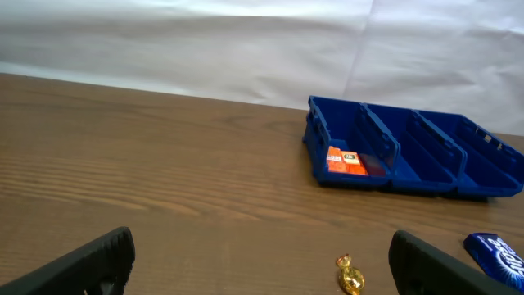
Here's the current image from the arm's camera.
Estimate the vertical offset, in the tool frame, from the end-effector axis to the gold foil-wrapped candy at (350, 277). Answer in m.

0.159 meters down.

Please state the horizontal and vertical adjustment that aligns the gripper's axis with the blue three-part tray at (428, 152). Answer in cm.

25.8 centimeters to the right, then 12.3 centimeters down.

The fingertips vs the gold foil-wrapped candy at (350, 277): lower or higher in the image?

Higher.

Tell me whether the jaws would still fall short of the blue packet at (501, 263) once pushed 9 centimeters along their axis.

Yes.

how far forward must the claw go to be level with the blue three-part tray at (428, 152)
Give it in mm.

324 millimeters.

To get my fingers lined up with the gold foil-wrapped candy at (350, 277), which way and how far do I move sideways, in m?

0.086 meters to the right.

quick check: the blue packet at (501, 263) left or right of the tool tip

Right.

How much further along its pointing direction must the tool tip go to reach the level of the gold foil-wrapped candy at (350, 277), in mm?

113 millimeters.

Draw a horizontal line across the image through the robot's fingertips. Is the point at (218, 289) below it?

Yes.

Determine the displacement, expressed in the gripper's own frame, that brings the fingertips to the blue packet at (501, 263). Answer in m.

0.252 meters to the right, then 0.160 meters down, then 0.142 meters forward.

